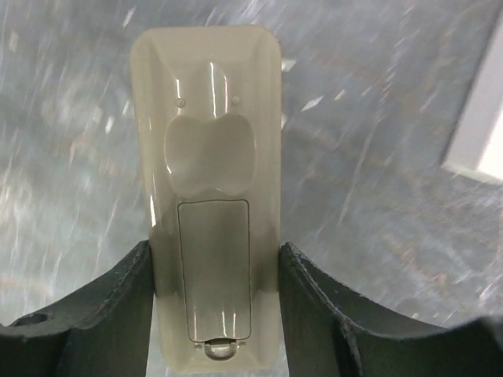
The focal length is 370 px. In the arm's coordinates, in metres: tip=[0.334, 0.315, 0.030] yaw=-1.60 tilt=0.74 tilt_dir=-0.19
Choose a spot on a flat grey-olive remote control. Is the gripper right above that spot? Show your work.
Flat grey-olive remote control: at (211, 197)
Spot straight below the gripper: (218, 249)
Offset right in the image ≈ -0.005 m
Offset up in the image ≈ 0.023 m
Image right, in the arm's axes = (cos(yaw), sin(yaw)) = (cos(-1.60), sin(-1.60)) = (-0.029, -1.000)
Image up, in the arm's axes = (-sin(yaw), cos(yaw)) = (1.000, -0.029)
Move = offset right · image right + offset up · image up = -0.005 · (-0.029, -1.000) + 0.023 · (1.000, -0.029) = (0.023, 0.004) m
Target = tip + move = (0.334, 0.315) + (0.023, 0.004) = (0.357, 0.319) m
Length of the move = √(0.023² + 0.004²) = 0.023 m
Lined up (within 0.02 m)? 0.023 ≥ 0.02, so no
